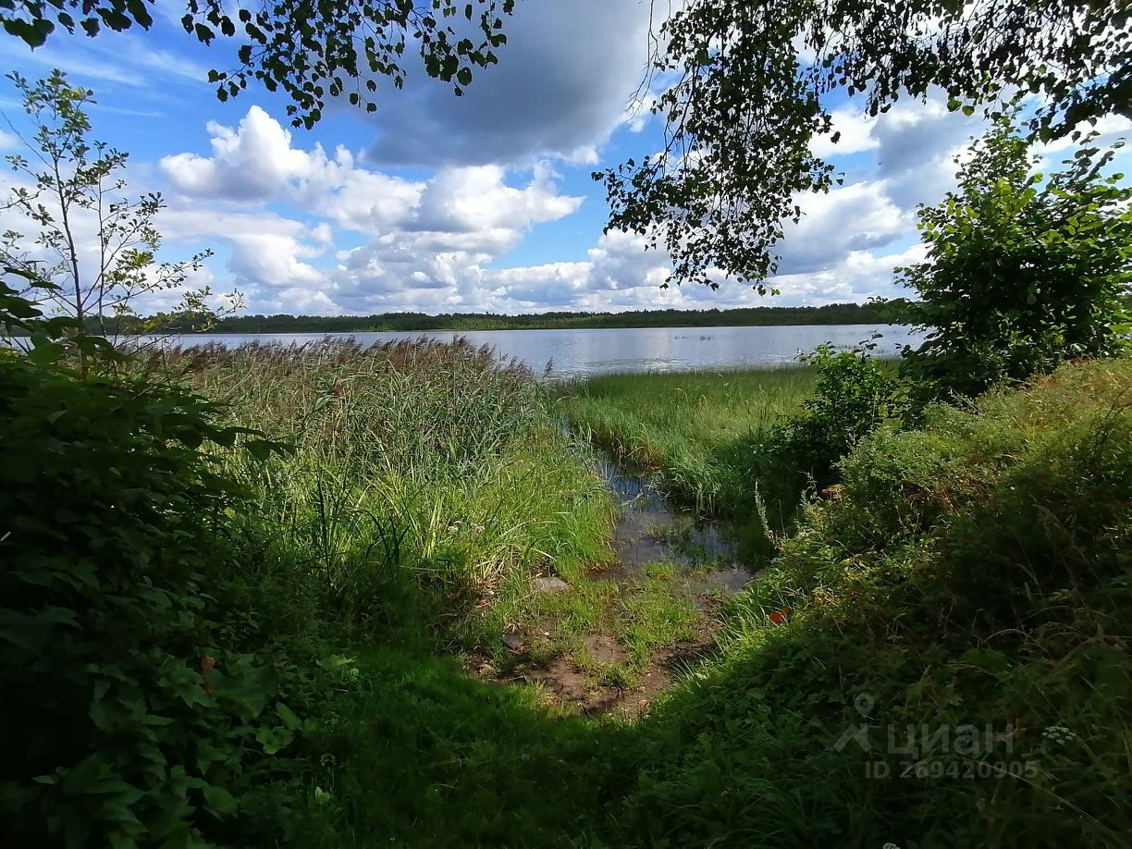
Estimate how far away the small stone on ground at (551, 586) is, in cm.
539.1
